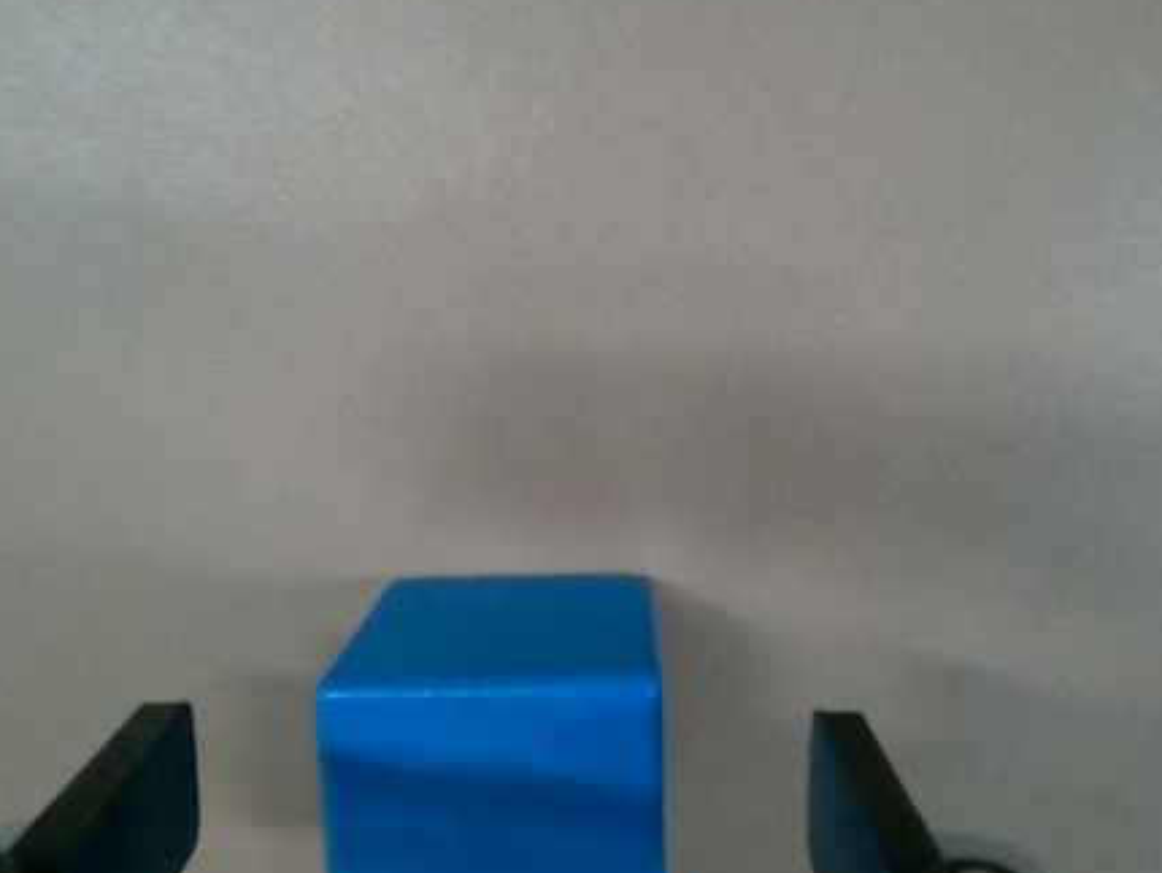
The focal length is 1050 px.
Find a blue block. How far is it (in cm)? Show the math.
Position in the image: (487, 709)
Opposite edges: (326, 790), (664, 783)
Apparent size = sqrt((664 - 326)^2 + (790 - 783)^2) = 338 px
Real size ≈ 4.7 cm
Depth = focal length * real size / apparent size = 1050 * 4.7 / 338 = 14.6 cm
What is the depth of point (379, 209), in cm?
18.4
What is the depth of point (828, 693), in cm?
19.0
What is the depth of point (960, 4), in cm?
17.8
